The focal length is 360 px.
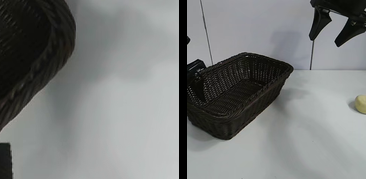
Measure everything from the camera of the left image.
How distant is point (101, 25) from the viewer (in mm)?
334

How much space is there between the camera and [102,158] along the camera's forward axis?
0.331 metres

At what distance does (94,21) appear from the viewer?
336mm

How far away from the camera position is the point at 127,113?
32.6cm

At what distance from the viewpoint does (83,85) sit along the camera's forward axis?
339mm

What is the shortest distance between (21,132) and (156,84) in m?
0.140

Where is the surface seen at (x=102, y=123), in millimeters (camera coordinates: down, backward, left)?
(31, -333, -12)

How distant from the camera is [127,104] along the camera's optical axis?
326 millimetres

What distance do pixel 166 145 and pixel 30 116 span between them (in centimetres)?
13.3

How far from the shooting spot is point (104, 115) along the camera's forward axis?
0.332 m

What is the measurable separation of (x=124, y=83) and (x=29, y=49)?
0.094 meters

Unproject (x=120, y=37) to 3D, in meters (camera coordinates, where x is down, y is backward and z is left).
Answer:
(-0.048, -0.329, -0.028)

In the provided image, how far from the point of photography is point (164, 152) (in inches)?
12.31

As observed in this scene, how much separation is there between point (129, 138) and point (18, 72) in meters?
0.119

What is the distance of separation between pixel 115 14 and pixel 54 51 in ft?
0.267

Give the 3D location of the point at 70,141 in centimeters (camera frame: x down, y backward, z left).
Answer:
(4.9, -34.0, 1.8)

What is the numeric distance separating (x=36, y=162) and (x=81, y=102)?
73 mm

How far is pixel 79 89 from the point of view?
1.114 feet
